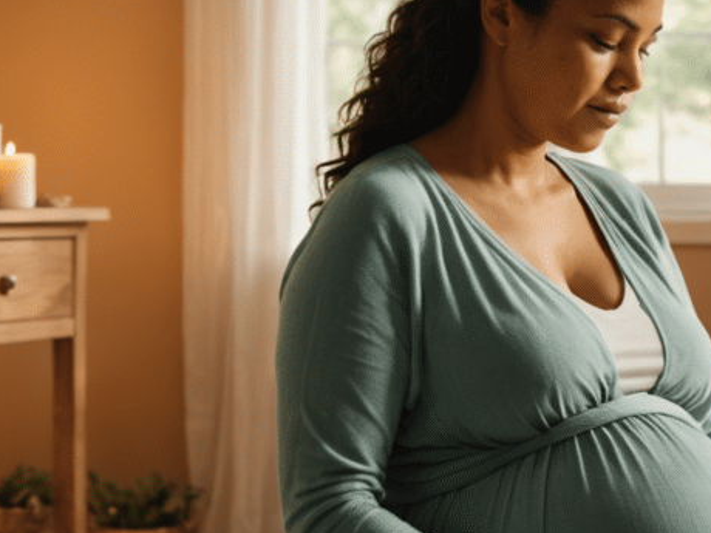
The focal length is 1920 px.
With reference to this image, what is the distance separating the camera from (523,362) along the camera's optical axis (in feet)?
6.63

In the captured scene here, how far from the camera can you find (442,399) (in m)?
2.04

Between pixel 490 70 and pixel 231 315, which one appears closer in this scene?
pixel 490 70

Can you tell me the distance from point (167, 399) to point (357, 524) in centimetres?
214

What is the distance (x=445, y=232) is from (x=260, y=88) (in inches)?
75.7

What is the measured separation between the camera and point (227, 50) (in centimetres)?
395

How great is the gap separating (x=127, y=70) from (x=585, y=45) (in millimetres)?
2141

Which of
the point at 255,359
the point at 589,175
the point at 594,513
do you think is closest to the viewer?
the point at 594,513

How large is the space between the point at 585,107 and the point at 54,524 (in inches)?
75.6

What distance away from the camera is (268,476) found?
12.9 feet

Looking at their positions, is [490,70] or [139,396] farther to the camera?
[139,396]

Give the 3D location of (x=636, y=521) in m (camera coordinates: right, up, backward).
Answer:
(0.29, -0.26, -1.96)

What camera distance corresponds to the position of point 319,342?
2.02 metres

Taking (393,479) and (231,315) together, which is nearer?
(393,479)

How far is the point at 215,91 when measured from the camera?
3.97 metres

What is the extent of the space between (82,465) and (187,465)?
0.45 meters

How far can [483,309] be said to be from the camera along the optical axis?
2037 mm

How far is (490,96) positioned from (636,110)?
6.48ft

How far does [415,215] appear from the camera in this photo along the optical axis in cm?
206

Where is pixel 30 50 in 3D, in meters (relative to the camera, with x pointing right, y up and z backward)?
(-0.67, 0.44, -4.04)

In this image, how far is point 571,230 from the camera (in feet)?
7.32

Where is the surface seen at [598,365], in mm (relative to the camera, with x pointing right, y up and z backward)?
(264, -107, -2063)

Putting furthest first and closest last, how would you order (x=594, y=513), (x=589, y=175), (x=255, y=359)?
(x=255, y=359) > (x=589, y=175) > (x=594, y=513)
